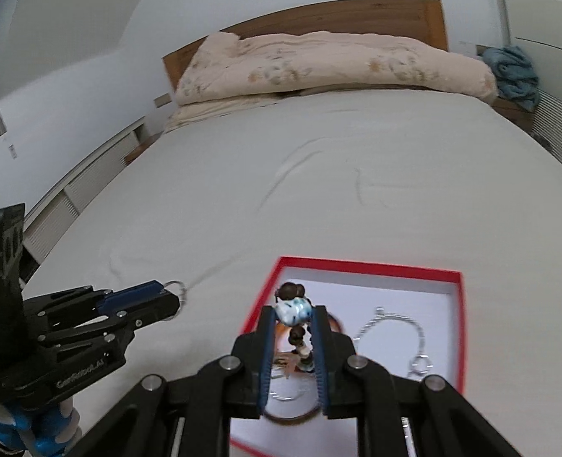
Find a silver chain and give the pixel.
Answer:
(417, 337)

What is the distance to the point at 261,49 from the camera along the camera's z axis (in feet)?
3.86

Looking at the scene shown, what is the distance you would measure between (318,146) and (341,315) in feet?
1.48

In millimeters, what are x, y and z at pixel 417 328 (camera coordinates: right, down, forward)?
(135, 97, 215)

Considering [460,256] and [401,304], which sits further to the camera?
[460,256]

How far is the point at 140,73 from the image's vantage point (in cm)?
154.6

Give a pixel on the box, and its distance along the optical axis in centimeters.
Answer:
[461, 332], 17.1 centimeters

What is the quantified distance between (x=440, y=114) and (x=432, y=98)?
220mm

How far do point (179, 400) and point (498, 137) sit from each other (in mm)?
790

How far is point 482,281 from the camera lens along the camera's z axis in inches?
9.00

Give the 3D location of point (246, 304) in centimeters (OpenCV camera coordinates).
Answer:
(-4.2, 9.2, 30.5)

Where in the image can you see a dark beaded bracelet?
[294,314]

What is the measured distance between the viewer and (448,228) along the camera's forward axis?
0.30 m

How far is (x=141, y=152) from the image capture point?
1654 mm

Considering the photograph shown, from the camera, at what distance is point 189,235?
0.45 metres

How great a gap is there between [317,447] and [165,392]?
0.18m

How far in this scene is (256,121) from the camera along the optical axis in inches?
36.67

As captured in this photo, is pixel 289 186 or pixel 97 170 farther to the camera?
pixel 97 170

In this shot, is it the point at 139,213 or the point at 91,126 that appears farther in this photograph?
the point at 91,126

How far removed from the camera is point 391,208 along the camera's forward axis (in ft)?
1.20
